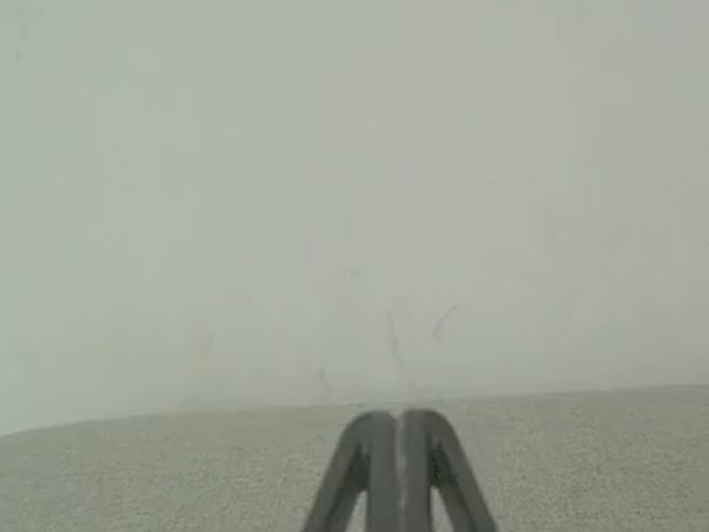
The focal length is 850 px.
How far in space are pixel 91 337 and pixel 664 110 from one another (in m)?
0.440

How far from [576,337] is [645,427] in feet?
0.658

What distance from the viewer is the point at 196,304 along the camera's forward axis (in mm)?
630

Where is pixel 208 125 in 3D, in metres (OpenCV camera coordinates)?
(-0.096, -0.092, 0.576)

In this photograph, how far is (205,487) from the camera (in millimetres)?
420

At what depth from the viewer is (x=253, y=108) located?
567 millimetres

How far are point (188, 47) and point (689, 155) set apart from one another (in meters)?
0.331

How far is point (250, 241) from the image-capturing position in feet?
1.989

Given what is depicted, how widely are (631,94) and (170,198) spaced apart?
316mm

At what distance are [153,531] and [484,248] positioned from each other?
0.987 feet

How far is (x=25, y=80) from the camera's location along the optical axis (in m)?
0.578

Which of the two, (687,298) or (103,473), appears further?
(687,298)

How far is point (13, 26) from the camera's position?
1.856ft

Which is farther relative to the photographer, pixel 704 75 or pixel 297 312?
pixel 297 312

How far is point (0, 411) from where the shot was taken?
68.5 centimetres

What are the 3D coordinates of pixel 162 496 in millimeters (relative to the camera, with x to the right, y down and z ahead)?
(-95, 115, 420)

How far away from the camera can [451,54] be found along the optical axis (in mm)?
538

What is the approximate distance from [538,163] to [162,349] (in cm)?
30.9

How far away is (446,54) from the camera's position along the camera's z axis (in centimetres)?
53.8

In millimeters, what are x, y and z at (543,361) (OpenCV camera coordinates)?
(140, 72, 617)

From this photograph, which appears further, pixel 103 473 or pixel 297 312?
pixel 297 312
